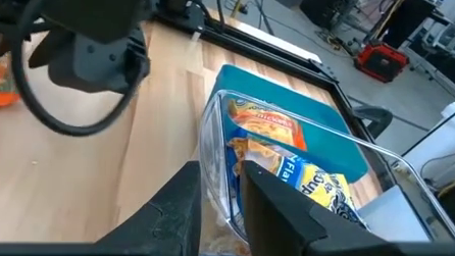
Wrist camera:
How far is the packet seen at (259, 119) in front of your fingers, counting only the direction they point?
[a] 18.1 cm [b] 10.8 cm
[a]
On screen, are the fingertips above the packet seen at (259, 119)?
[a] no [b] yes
[a]
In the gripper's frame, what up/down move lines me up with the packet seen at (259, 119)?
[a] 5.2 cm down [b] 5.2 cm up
[a]
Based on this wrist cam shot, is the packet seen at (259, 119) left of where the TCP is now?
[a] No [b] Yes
[a]
